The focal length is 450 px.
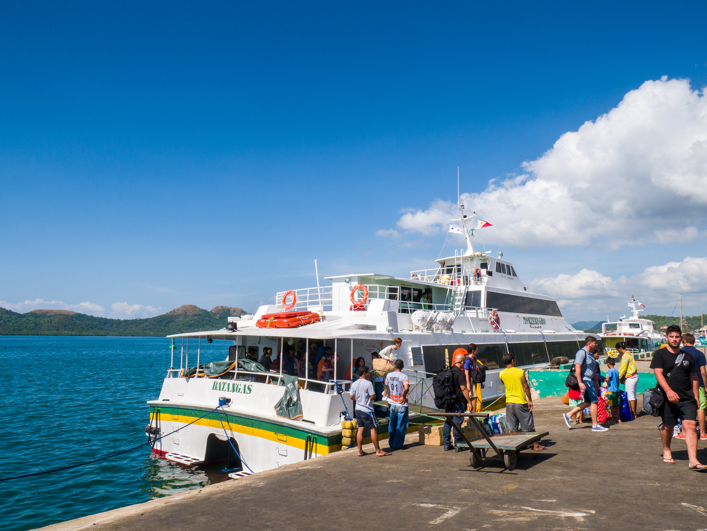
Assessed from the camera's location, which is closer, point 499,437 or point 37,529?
point 37,529

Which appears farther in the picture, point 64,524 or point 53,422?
point 53,422

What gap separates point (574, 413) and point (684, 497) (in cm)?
429

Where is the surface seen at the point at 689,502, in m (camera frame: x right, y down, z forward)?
(3.34, 2.36, 4.47)

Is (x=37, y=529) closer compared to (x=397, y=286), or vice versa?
(x=37, y=529)

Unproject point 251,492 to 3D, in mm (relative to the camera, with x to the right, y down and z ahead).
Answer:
(-1300, 2886, 5711)

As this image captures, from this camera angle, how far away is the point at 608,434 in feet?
26.4

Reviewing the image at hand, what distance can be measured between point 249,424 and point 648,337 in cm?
4214

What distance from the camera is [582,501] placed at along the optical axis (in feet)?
15.5

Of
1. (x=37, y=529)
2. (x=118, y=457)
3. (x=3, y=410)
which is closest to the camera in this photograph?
(x=37, y=529)

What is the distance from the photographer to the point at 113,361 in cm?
5378

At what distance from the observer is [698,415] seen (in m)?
5.57

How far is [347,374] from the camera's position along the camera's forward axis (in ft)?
35.6

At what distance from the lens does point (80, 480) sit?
11.2 m

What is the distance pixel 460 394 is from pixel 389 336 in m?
3.95

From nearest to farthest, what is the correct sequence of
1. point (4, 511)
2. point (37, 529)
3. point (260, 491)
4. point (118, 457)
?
point (37, 529), point (260, 491), point (4, 511), point (118, 457)

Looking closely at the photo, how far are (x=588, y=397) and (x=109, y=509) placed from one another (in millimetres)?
9958

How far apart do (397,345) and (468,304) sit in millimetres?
8734

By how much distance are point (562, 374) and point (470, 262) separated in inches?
234

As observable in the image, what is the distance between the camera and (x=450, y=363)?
45.8 feet

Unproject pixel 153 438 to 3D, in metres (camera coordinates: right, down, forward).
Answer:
(-5.48, 4.75, 12.32)

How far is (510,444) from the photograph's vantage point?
5.91 metres

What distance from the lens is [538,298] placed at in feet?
70.2
